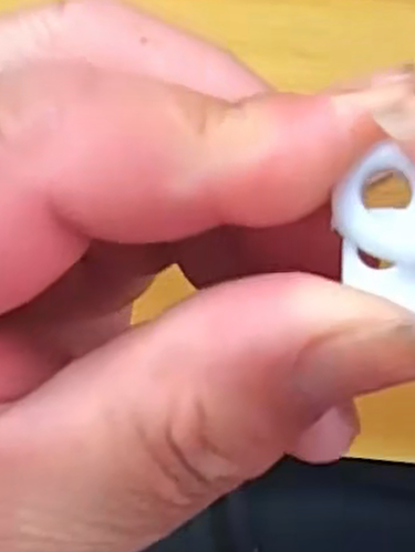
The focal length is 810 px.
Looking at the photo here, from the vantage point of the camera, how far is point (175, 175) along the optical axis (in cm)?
8.1

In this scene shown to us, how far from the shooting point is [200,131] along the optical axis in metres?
0.083

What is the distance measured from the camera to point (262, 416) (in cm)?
8.9

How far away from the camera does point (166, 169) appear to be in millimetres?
81

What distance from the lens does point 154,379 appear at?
0.291 feet

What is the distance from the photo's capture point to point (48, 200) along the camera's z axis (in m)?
0.080

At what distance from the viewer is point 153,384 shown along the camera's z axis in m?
0.089

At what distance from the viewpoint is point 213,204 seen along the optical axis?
0.083 meters
